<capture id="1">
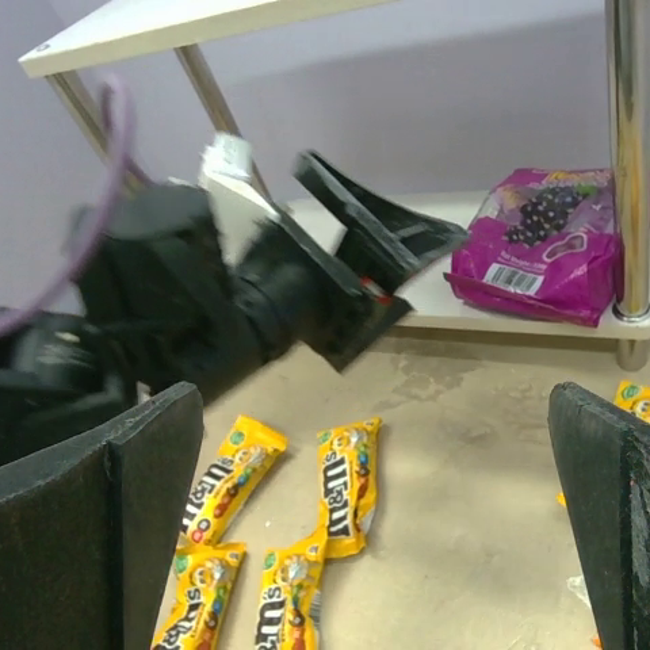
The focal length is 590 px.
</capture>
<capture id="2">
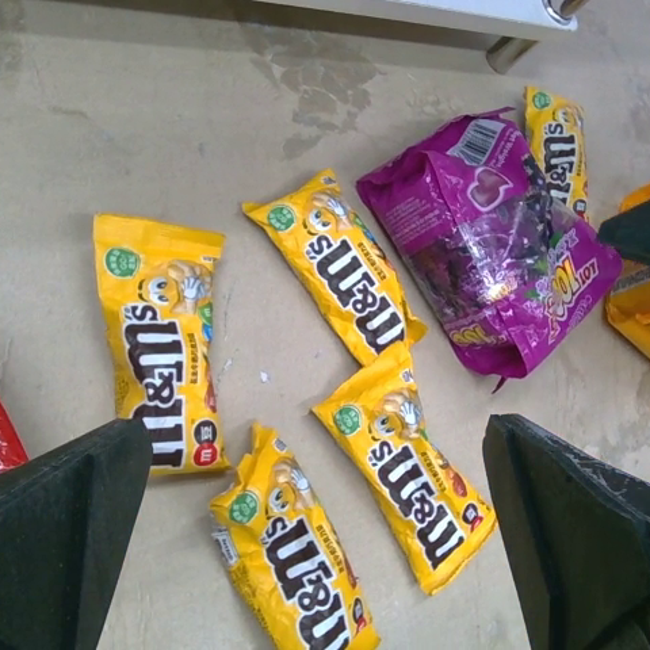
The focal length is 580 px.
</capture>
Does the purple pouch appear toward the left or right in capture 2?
right
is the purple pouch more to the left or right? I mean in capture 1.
right
